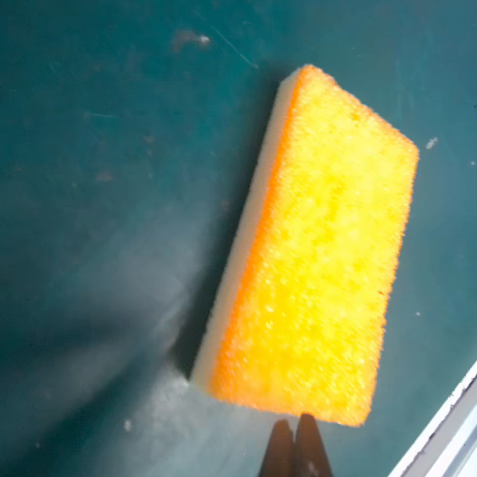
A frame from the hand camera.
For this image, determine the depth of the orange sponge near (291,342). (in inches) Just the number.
5.2
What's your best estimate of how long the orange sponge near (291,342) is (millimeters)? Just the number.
112
